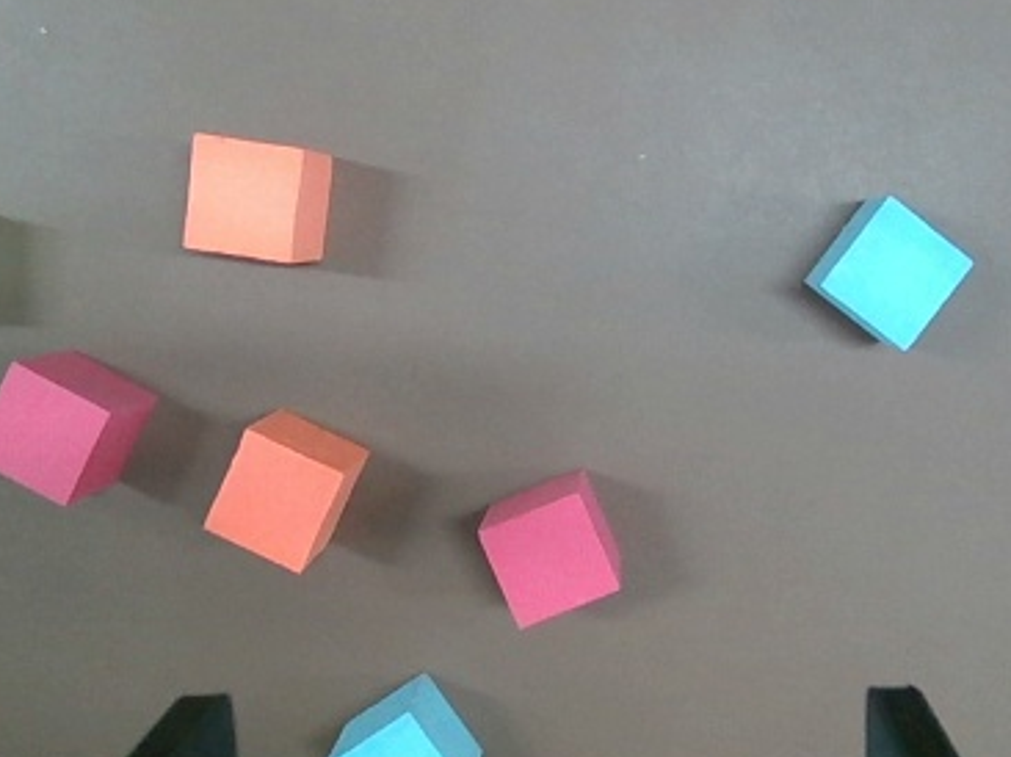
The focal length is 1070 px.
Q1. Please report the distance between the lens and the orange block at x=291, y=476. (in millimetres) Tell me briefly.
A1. I'd estimate 577 millimeters.

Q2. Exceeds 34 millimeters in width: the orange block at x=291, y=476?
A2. yes

